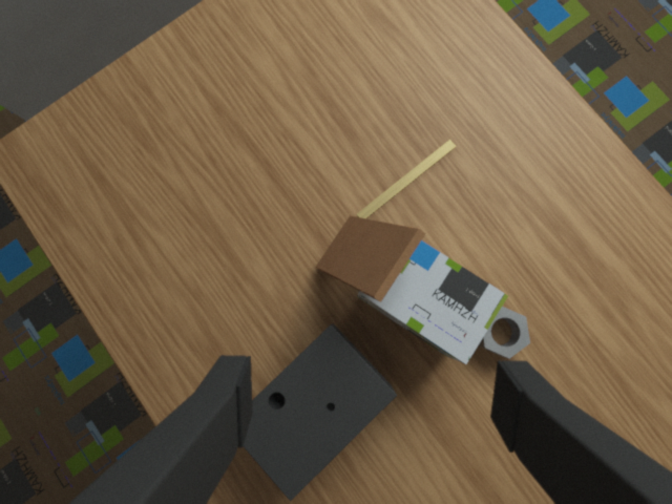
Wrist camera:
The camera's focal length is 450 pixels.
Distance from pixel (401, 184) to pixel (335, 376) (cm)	18.7
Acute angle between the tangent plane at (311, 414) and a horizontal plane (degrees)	0
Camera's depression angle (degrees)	81
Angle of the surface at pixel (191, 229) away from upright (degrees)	90
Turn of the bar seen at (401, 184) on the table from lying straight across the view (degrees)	39
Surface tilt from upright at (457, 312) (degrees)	90
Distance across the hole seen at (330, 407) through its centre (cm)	0.7
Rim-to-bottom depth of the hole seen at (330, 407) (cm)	0.5
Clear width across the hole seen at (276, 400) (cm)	1.3
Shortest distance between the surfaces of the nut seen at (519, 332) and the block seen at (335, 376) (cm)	8.6
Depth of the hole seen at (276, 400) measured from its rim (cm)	2.4
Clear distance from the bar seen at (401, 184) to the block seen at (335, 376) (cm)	9.8
